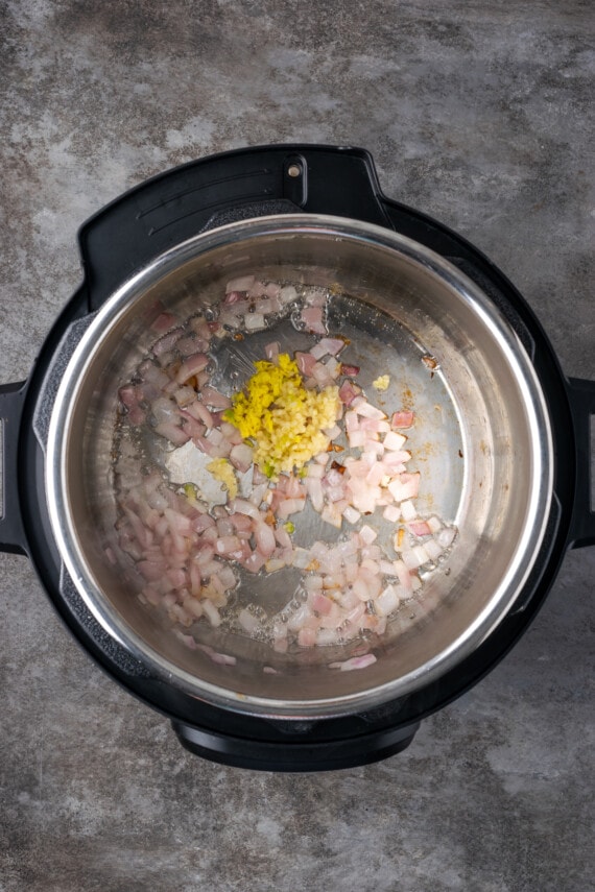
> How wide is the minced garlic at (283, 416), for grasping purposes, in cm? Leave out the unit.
5.6
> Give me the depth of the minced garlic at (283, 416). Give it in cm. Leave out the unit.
56.7
